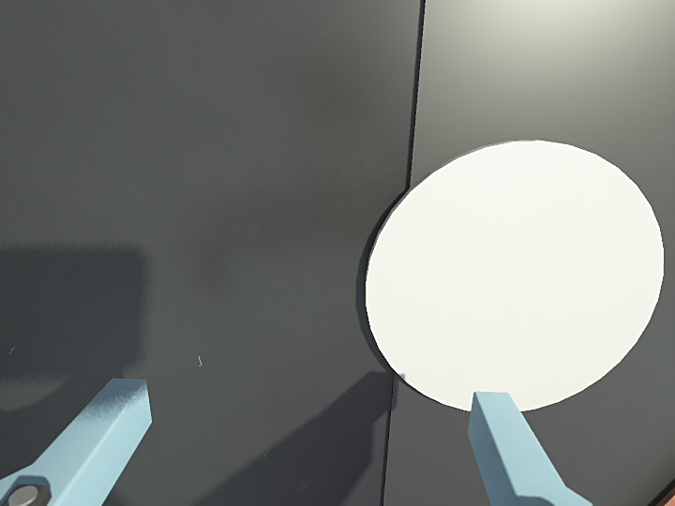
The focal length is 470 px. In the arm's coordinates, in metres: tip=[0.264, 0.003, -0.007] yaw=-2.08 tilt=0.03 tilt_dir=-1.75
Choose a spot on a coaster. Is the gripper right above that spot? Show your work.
Coaster: at (514, 275)
Spot straight below the gripper: (316, 325)
Error right in the picture ≈ 0.068 m
Error up in the picture ≈ 0.024 m
Picture right, in the arm's axes = (cos(yaw), sin(yaw)) = (cos(-2.08), sin(-2.08)) = (-0.487, -0.873)
Picture up, in the arm's axes = (-sin(yaw), cos(yaw)) = (0.873, -0.487)
Move = error right · picture right + error up · picture up = 0.068 · (-0.487, -0.873) + 0.024 · (0.873, -0.487) = (-0.012, -0.071) m
Goal = tip + move = (0.264, 0.003) + (-0.012, -0.071) = (0.252, -0.068) m
Distance to move = √((-0.012)² + (-0.071)²) = 0.072 m
Lined up (within 0.02 m)? 0.072 ≥ 0.02, so no
